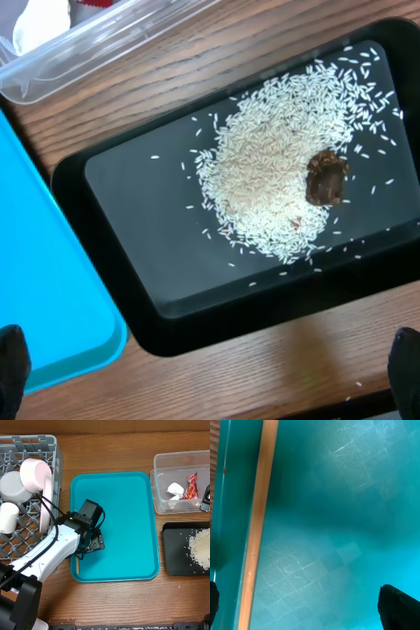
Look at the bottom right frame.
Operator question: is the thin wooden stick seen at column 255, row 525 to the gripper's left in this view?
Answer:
Yes.
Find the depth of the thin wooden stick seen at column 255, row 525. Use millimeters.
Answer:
116
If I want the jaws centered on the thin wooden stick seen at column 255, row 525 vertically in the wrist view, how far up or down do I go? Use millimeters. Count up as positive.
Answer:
22
